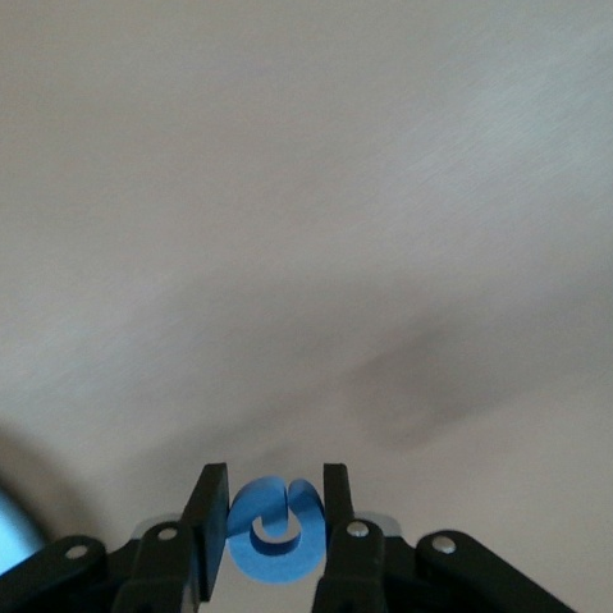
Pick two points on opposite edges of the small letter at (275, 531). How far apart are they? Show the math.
Actual size ≈ 3.0 cm
Edges: (275, 476), (275, 584)
Size in the image = 584 − 476 = 108 px
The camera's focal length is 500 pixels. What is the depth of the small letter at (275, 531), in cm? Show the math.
Distance from the camera = focal length × actual size ÷ size in the image = 500 × 3.0 ÷ 108 = 13.9 cm
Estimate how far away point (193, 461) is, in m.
0.23
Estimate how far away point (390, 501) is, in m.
0.22
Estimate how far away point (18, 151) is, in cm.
22.2
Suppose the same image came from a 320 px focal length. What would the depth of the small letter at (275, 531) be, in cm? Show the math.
Distance from the camera = focal length × actual size ÷ size in the image = 320 × 3.0 ÷ 108 = 8.9 cm
